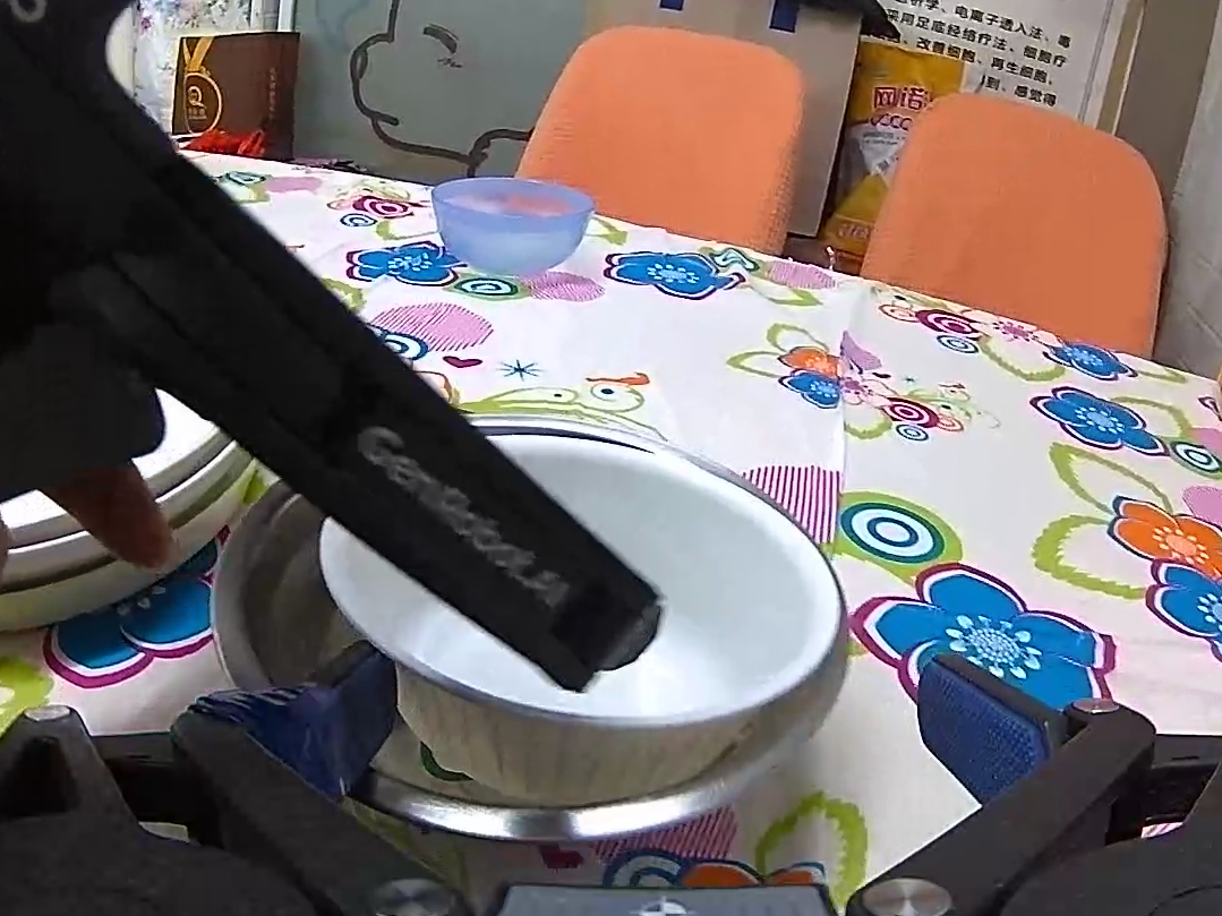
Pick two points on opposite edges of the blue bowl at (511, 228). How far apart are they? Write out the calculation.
Physical size ~ 8.5 cm
Opposite edges: (438, 222), (585, 231)
Size in the image = sqrt((585 - 438)**2 + (231 - 222)**2) = 147 px
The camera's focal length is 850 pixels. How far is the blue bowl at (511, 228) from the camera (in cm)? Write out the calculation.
Distance from the camera = focal length * physical size / size in the image = 850 * 8.5 / 147 = 49.1 cm
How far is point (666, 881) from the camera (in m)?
0.170
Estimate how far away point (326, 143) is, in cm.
174.1
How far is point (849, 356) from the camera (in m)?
0.457
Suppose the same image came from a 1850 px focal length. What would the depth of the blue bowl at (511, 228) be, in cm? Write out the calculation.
Distance from the camera = focal length * physical size / size in the image = 1850 * 8.5 / 147 = 107.0 cm
